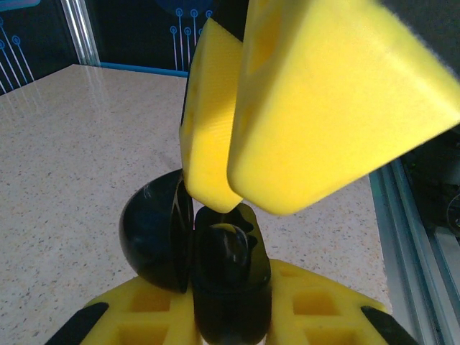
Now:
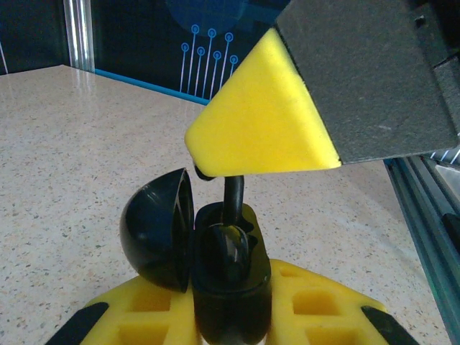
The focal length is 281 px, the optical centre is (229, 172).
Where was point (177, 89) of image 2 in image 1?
[174, 68]
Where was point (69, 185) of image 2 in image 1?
[106, 157]
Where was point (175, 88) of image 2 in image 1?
[171, 68]
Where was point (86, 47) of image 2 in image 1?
[89, 44]
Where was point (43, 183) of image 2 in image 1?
[88, 158]
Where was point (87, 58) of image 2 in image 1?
[92, 54]
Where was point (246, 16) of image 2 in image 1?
out of view
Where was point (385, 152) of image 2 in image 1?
moved
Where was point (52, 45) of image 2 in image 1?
[61, 49]
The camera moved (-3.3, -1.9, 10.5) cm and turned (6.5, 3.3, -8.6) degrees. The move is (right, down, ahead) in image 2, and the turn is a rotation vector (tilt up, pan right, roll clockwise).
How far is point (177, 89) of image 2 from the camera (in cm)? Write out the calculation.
Same point in image 1: (174, 68)
Lens distortion: small
Without the rotation = (174, 68) rotated by (-6.5, -3.3, 8.6) degrees = (173, 94)
Parallax in y = 94 - 89 = 5 px, too small to triangulate
Depth ≈ 64.1 cm
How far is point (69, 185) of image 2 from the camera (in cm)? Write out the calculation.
Same point in image 1: (106, 157)
Lens distortion: small
Without the rotation = (106, 157) rotated by (-6.5, -3.3, 8.6) degrees = (88, 169)
Parallax in x = 88 - 69 = 19 px
Pixels from centre = 88 - 229 = -141 px
Depth = (focal length · move right - pixels from centre · move ahead) / parallax = (281 · (-3.3) - (-141) · 10.5) / 19 = (-927.3 - (-1480.5)) / 19 = 553.2 / 19 = 29.1 cm
